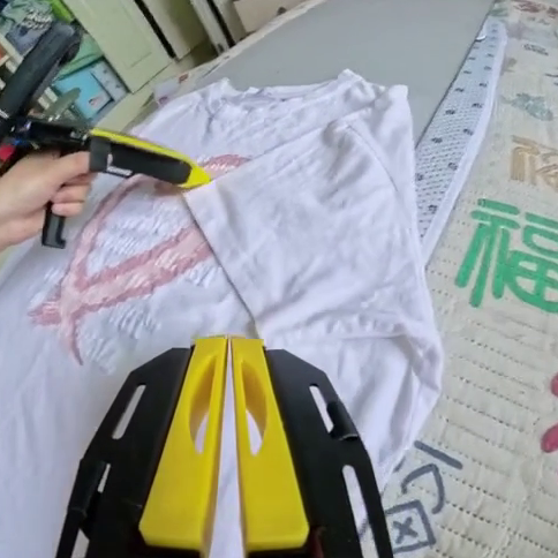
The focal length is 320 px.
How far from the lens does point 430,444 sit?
17.0 cm

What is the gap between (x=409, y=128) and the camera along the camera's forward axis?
33.1 cm

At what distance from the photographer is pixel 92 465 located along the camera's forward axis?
59 mm

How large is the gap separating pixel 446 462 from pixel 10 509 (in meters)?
0.381

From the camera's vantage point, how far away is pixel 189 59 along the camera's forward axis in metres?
2.332

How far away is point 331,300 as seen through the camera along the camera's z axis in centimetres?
23.6

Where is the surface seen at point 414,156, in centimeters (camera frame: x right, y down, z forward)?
(13.4, -12.4, 30.6)

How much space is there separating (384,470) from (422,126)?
0.338 metres

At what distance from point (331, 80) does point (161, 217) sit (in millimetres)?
310

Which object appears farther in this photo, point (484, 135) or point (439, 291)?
point (484, 135)

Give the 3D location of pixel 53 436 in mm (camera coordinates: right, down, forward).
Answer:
(-205, 136, 225)

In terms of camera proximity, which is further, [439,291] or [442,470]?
[439,291]

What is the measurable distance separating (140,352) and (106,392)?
0.151ft

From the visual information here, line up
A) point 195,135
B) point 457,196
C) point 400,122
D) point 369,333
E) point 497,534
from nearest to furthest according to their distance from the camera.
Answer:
point 497,534
point 369,333
point 457,196
point 400,122
point 195,135

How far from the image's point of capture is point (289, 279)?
10.05 inches

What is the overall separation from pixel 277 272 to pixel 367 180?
0.124 m

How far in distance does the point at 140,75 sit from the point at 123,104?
26.1 centimetres

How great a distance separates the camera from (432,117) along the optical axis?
339 mm

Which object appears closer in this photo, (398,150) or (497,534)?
(497,534)

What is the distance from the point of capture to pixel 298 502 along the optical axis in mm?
57

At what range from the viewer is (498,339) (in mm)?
194

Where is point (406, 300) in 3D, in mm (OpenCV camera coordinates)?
(90, 12, 225)

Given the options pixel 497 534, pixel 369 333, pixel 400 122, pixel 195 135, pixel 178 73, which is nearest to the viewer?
pixel 497 534
